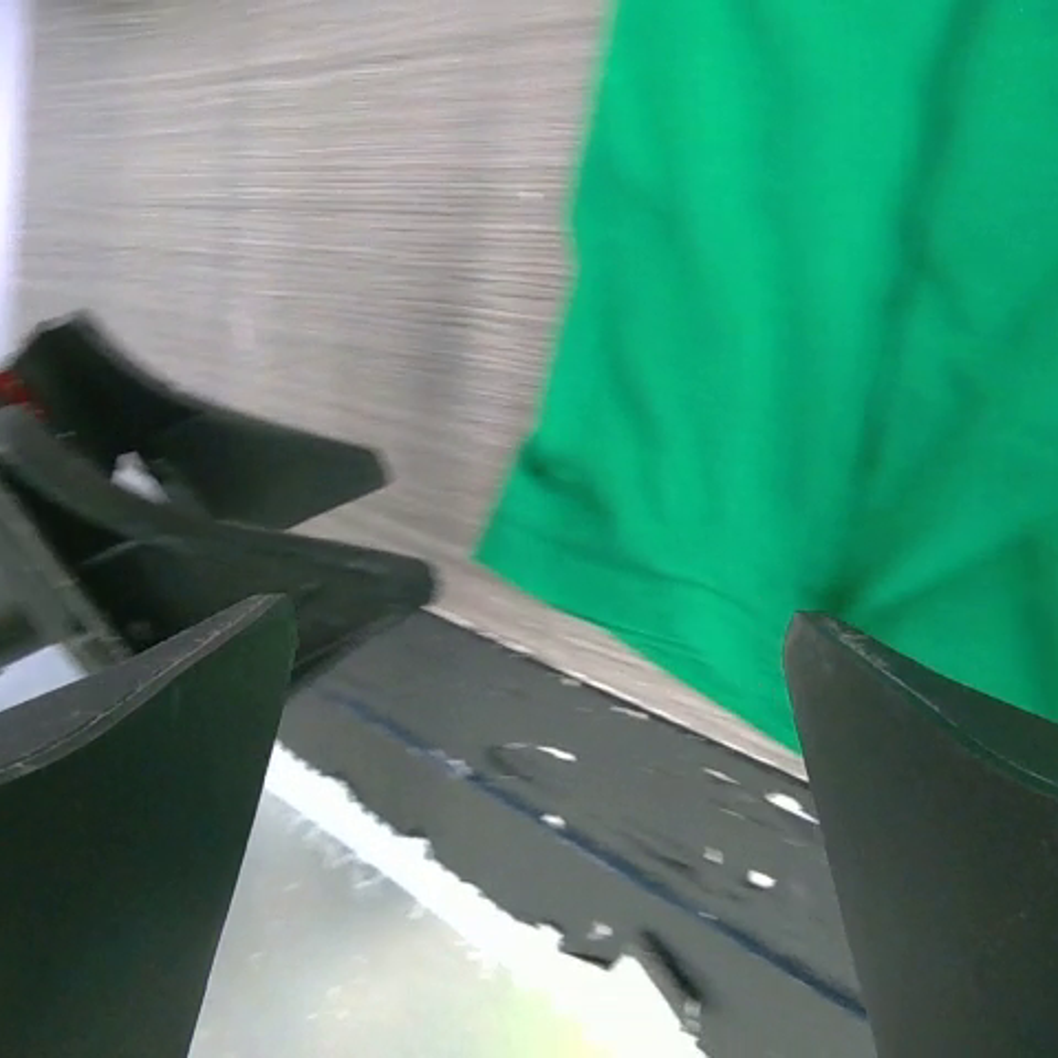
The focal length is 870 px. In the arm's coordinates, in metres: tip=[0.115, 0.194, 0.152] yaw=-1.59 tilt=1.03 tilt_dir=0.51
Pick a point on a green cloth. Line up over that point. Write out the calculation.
Green cloth: at (902, 373)
Going straight down, the gripper lands at: (818, 580)
Gap right in the picture ≈ 0.021 m
Gap up in the picture ≈ 0.056 m
Picture right, in the arm's axes = (cos(yaw), sin(yaw)) = (cos(-1.59), sin(-1.59)) = (-0.019, -1.000)
Picture up, in the arm's axes = (-sin(yaw), cos(yaw)) = (1.000, -0.019)
Move = gap right · picture right + gap up · picture up = 0.021 · (-0.019, -1.000) + 0.056 · (1.000, -0.019) = (0.056, -0.022) m
Goal = tip + move = (0.115, 0.194) + (0.056, -0.022) = (0.171, 0.172) m
Length of the move = √(0.056² + (-0.022)²) = 0.060 m
Lined up to begin with (within 0.02 m)? 0.060 ≥ 0.02, so no
